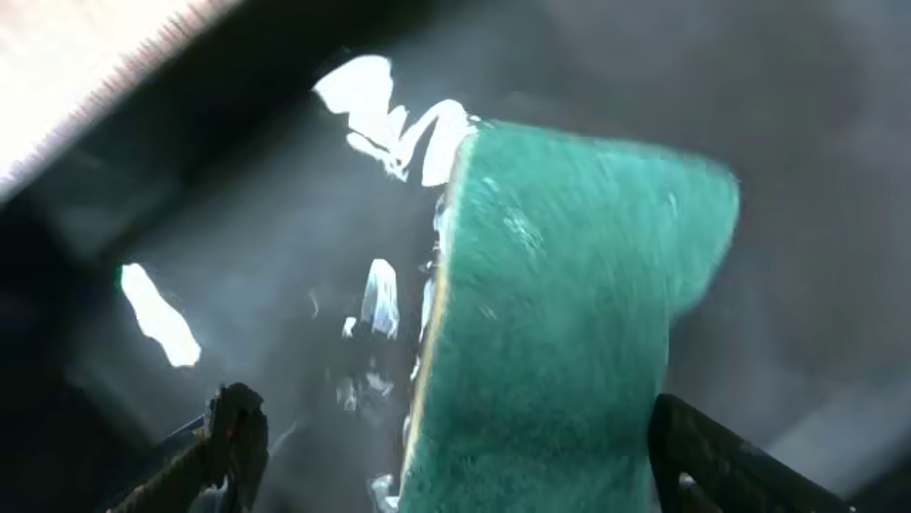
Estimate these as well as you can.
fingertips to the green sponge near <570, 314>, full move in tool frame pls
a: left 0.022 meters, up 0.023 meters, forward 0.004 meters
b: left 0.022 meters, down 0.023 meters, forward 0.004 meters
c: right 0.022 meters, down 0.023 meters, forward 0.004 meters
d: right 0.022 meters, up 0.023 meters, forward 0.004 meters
d
